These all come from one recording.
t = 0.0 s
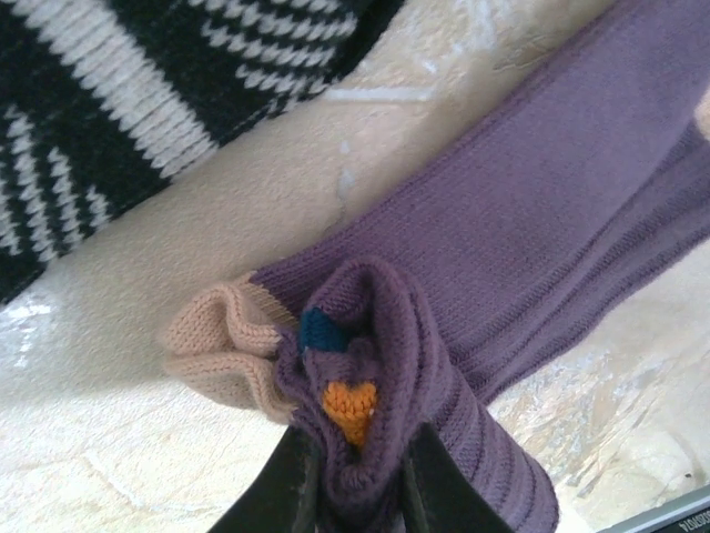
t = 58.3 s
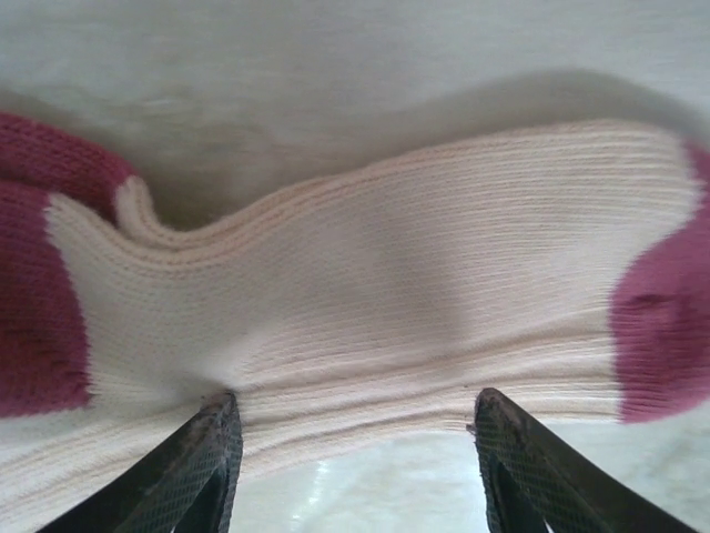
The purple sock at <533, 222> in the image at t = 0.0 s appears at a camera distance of 11 centimeters.
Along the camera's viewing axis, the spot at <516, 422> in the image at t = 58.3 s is 8 centimeters out.
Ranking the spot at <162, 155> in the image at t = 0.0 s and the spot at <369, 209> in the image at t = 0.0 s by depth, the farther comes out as the spot at <369, 209> in the image at t = 0.0 s.
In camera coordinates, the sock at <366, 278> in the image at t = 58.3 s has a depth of 9 centimeters.
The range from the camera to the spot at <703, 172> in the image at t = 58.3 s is 8 centimeters.
